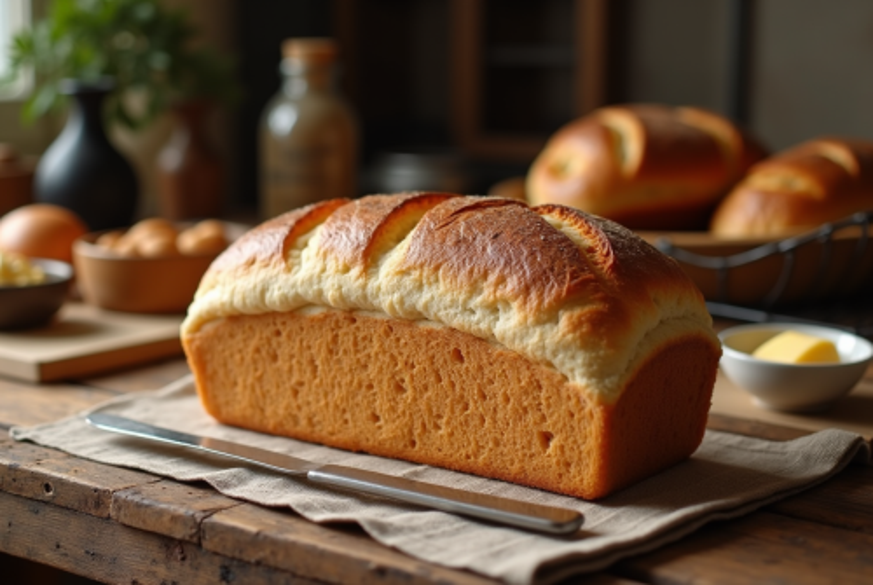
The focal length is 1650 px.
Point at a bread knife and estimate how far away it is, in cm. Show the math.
Position in the image: (360, 479)
Opposite edges: (88, 419), (580, 524)
Apparent size = sqrt((580 - 88)^2 + (524 - 419)^2) = 503 px
Physical size ≈ 22.9 cm
Depth = focal length * physical size / apparent size = 1650 * 22.9 / 503 = 75.1 cm
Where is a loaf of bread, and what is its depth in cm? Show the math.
Position in the image: (460, 341)
Opposite edges: (192, 309), (716, 367)
Apparent size = sqrt((716 - 192)^2 + (367 - 309)^2) = 527 px
Physical size ≈ 25.5 cm
Depth = focal length * physical size / apparent size = 1650 * 25.5 / 527 = 79.8 cm
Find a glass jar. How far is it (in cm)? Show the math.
Position in the image: (308, 133)
Opposite edges: (299, 206), (313, 39)
Apparent size = sqrt((313 - 299)^2 + (206 - 39)^2) = 168 px
Physical size ≈ 13.9 cm
Depth = focal length * physical size / apparent size = 1650 * 13.9 / 168 = 136.5 cm
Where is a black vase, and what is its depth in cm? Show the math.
Position in the image: (88, 165)
Opposite edges: (74, 81), (98, 229)
Apparent size = sqrt((98 - 74)^2 + (229 - 81)^2) = 150 px
Physical size ≈ 11.7 cm
Depth = focal length * physical size / apparent size = 1650 * 11.7 / 150 = 128.7 cm
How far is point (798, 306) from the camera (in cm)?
108.2
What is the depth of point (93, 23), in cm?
143.4
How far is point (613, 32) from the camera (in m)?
1.843
